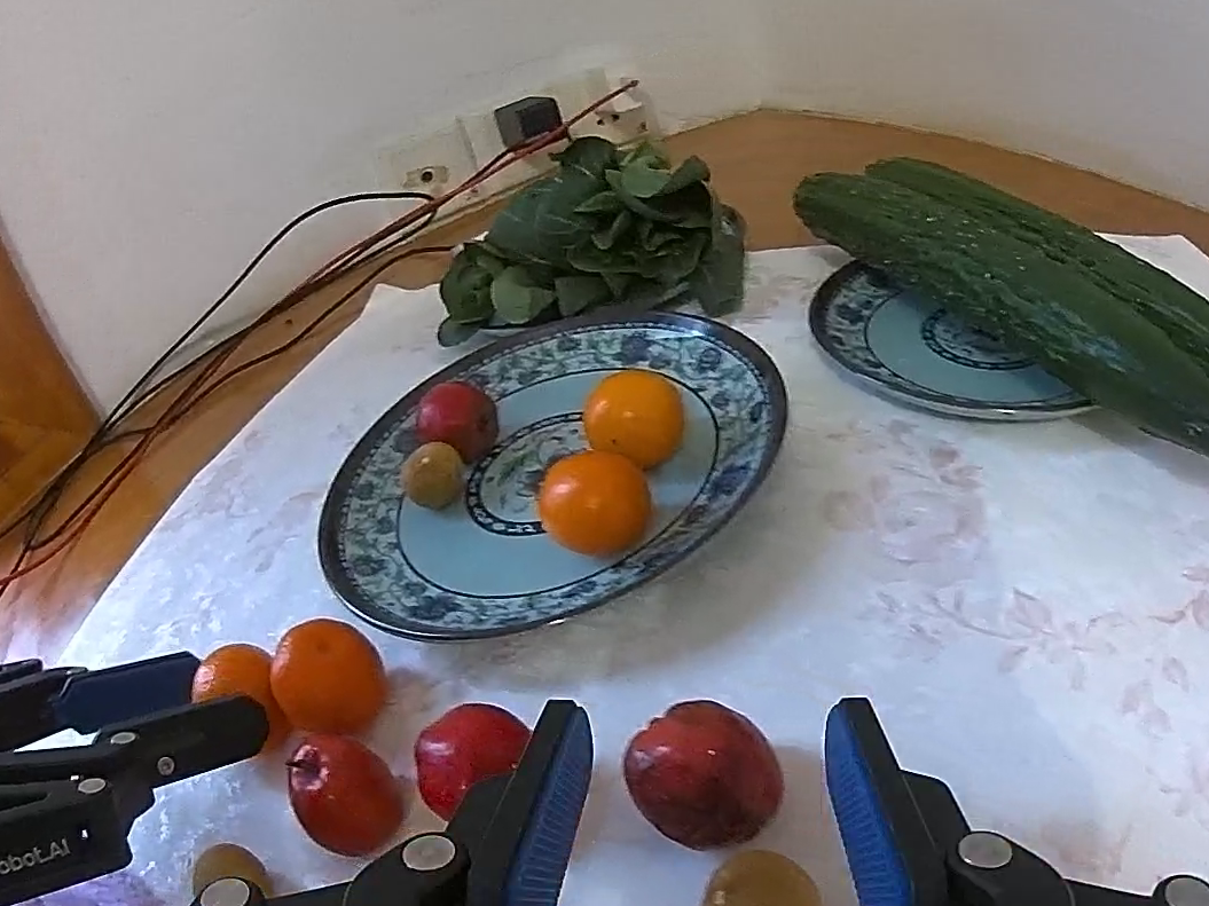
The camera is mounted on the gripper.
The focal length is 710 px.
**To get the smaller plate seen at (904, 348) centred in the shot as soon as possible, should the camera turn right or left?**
Right

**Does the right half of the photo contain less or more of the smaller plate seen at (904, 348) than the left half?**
More

